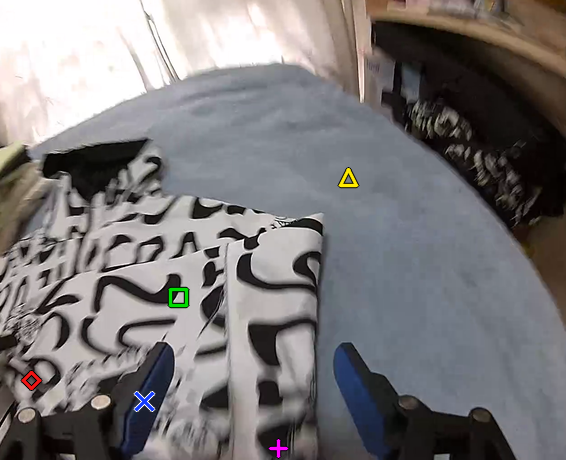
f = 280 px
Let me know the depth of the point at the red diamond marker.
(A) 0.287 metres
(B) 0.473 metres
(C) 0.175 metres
C
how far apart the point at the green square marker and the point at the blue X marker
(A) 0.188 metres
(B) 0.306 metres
A
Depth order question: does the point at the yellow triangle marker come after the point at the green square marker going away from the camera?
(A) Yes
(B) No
A
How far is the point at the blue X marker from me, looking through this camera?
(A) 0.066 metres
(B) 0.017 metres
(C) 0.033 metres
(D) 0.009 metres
A
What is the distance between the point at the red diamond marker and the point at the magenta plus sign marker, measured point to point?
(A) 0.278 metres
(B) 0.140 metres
A
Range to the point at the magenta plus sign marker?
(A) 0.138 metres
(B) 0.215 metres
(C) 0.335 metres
A
